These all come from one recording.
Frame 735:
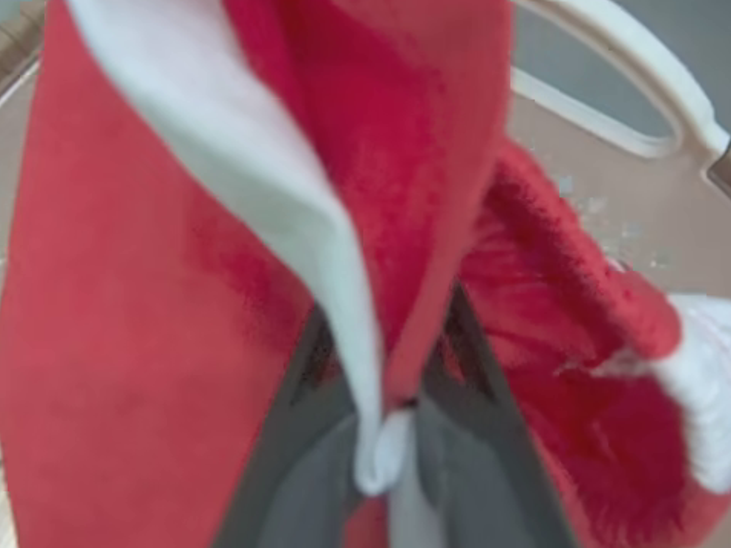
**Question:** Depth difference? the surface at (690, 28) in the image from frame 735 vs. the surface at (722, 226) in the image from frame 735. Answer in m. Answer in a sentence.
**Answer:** That's about 0.175 m.

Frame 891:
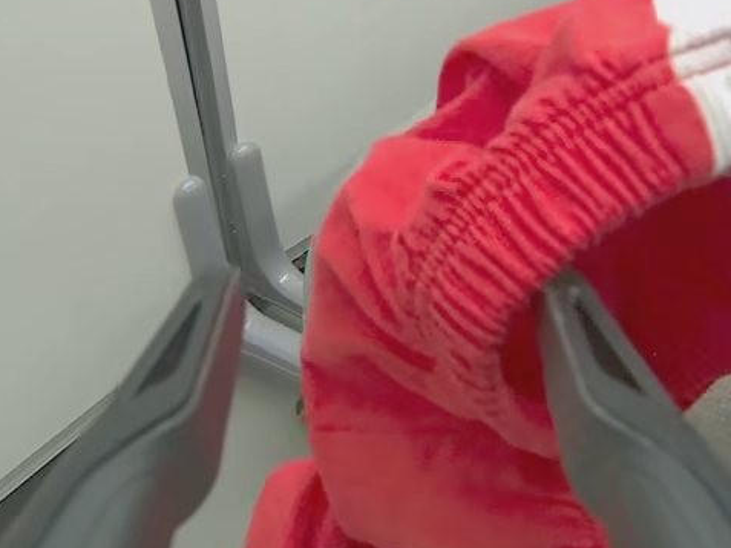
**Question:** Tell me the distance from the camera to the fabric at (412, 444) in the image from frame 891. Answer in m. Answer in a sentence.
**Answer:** The depth is 0.142 m.

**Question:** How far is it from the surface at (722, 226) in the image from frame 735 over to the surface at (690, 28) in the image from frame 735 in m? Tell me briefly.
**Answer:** About 0.220 m, straight-line.

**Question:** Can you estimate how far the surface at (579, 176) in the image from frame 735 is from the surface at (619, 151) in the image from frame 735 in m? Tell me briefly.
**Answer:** Estimated: 0.019 m.

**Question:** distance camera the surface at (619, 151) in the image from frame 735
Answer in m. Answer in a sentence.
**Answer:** Its depth is about 0.205 m.

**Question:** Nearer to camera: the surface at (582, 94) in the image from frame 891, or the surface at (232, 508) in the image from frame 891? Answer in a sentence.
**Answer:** The surface at (582, 94) in the image from frame 891 is nearer.

